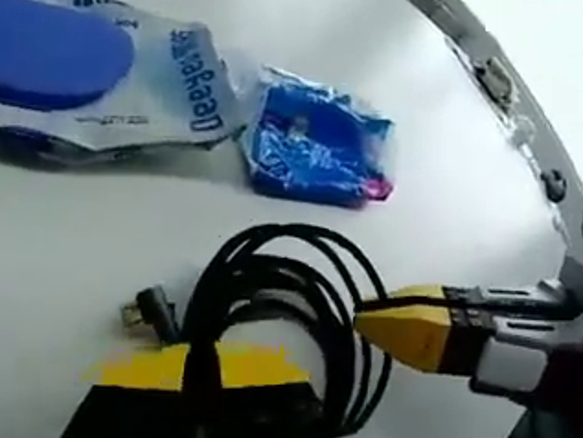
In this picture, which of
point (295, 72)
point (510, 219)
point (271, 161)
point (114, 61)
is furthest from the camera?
point (510, 219)

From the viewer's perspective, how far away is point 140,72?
181 millimetres

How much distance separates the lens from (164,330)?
13.0cm

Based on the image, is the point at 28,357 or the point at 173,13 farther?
the point at 173,13

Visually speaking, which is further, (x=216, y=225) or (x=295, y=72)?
(x=295, y=72)

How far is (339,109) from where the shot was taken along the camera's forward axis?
0.26 m

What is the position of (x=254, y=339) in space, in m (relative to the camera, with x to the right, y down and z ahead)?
(-0.015, 0.054, 0.167)

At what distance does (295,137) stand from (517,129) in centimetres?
141.5

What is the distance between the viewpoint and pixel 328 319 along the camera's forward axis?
0.19m

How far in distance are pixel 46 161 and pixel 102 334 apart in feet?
0.25

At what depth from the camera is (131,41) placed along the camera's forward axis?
18.4 cm

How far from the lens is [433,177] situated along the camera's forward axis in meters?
0.41

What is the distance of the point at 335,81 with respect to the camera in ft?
1.16

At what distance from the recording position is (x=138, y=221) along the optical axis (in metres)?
0.15

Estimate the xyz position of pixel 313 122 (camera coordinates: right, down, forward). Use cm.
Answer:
(1.6, -6.3, 25.3)

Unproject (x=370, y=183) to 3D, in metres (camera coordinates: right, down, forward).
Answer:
(0.058, -0.025, 0.278)

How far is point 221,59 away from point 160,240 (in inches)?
3.95

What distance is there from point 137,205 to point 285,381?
0.341ft

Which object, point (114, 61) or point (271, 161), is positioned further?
point (271, 161)

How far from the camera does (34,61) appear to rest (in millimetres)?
135

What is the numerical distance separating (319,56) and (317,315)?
0.27 m

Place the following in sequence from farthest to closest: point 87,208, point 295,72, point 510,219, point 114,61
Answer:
point 510,219 > point 295,72 > point 114,61 > point 87,208

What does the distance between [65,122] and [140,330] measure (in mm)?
92
